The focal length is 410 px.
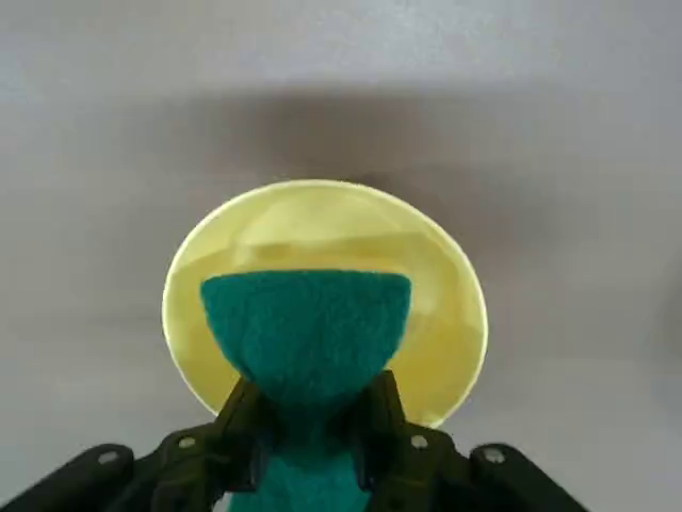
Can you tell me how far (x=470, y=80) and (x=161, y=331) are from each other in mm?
184

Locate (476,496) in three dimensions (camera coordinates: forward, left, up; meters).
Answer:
(0.093, -0.030, -0.054)

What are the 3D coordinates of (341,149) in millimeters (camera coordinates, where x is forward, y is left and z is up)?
(168, 1, 45)

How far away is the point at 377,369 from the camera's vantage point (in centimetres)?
12.0

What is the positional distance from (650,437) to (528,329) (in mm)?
98

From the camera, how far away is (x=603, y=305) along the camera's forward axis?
188mm

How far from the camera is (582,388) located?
0.206 meters

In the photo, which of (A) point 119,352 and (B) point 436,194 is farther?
(A) point 119,352

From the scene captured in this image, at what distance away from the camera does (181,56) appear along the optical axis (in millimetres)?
158

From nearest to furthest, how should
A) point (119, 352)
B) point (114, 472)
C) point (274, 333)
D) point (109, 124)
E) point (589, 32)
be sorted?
1. point (114, 472)
2. point (274, 333)
3. point (589, 32)
4. point (109, 124)
5. point (119, 352)

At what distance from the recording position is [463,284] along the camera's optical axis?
0.499 ft

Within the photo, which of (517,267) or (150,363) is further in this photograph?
(150,363)

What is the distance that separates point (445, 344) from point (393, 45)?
0.390 ft

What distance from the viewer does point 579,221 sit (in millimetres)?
174

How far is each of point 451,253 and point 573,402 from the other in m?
0.131

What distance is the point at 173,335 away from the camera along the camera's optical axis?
0.511 ft

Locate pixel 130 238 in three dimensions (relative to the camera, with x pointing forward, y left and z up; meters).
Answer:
(0.190, 0.099, 0.010)

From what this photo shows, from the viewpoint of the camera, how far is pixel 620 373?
0.661ft

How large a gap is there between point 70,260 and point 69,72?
8.5cm

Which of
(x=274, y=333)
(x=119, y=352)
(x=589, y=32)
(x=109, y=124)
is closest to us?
(x=274, y=333)

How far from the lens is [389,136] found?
165 millimetres

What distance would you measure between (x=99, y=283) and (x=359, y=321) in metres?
0.150

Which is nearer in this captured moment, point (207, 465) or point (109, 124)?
point (207, 465)
